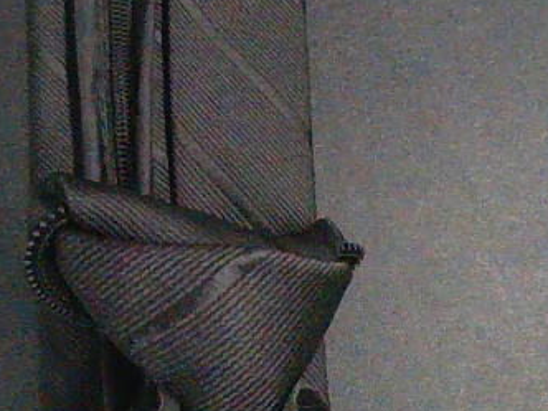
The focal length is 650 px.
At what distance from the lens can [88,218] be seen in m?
0.085

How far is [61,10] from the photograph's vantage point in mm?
110

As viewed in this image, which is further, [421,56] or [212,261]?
[421,56]

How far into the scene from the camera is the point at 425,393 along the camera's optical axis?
0.382 feet

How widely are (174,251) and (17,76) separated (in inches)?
2.56

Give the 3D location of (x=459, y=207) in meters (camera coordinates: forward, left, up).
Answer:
(0.127, -0.035, 0.000)

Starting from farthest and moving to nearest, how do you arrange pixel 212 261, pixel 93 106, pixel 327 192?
pixel 327 192 → pixel 93 106 → pixel 212 261

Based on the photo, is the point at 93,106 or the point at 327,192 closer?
the point at 93,106

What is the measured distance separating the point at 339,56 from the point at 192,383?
3.02 inches

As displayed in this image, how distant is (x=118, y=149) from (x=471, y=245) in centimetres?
6.8

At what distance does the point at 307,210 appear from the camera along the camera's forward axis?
0.115 m

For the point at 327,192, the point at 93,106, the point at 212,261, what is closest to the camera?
the point at 212,261

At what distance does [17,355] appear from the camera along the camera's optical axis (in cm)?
11.0

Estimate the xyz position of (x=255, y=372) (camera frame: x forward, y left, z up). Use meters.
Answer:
(0.083, 0.003, -0.021)

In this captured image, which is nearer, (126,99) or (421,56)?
(126,99)

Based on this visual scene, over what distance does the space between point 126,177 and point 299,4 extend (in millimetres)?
48

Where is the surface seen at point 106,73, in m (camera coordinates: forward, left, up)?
(0.107, 0.028, 0.022)

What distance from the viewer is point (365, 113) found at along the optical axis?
0.130 m

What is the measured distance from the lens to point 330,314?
94 mm

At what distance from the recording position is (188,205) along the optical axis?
102 mm

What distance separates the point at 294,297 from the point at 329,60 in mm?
62

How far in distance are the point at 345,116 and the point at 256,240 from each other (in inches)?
1.98

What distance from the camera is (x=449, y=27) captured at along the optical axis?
0.450ft
